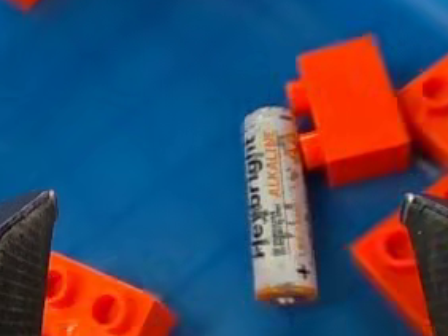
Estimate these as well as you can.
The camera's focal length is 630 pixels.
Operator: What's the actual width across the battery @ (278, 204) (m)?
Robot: 0.014 meters
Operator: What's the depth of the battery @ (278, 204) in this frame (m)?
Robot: 0.150 meters
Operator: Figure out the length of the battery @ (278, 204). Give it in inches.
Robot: 2.0 inches
